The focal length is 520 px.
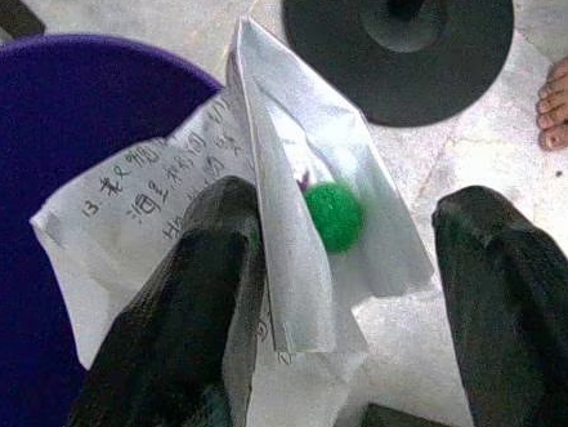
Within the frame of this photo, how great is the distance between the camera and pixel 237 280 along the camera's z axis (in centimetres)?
7.0

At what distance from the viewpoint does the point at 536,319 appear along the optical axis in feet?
0.206

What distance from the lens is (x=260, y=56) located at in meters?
0.116

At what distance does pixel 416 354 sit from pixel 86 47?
1.709 ft

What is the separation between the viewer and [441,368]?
0.657 metres

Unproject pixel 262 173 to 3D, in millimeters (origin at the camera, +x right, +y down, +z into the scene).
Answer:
(-4, -7, 91)

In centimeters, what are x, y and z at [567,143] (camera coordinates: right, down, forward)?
(37.7, -9.2, 66.9)

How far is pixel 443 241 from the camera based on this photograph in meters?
0.095

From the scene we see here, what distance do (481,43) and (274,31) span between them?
10.59 inches

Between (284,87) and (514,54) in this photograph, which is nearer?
(284,87)

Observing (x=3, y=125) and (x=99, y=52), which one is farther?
(x=3, y=125)

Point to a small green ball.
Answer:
(335,217)

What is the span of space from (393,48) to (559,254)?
62.4 cm

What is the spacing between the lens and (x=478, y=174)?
67.4 centimetres

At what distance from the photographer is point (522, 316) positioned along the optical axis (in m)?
0.064

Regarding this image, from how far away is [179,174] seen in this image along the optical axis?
0.147 meters

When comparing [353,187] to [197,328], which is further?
[353,187]

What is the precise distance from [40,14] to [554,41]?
26.69 inches
